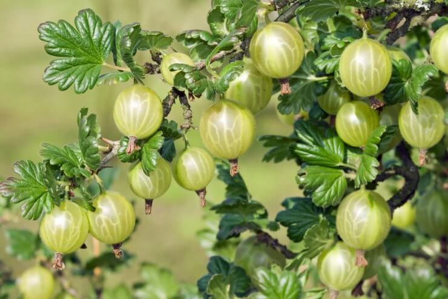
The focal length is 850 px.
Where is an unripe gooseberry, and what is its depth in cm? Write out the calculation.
Position in the image: (227, 130)
Edge pixels: (222, 99), (235, 174)
Size in the image = √((235 - 222)² + (174 - 99)²) = 76 px
Real size ≈ 2.6 cm
Distance from the camera = focal length × real size / size in the image = 850 × 2.6 / 76 = 29.1 cm
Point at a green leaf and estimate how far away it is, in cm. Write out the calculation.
Position in the image: (76, 50)
Edge pixels: (60, 89), (92, 11)
Size in the image = √((92 - 60)² + (89 - 11)²) = 84 px
Real size ≈ 2.9 cm
Distance from the camera = focal length × real size / size in the image = 850 × 2.9 / 84 = 29.3 cm
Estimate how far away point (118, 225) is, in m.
0.292
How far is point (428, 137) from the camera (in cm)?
30.8
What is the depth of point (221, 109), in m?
0.291
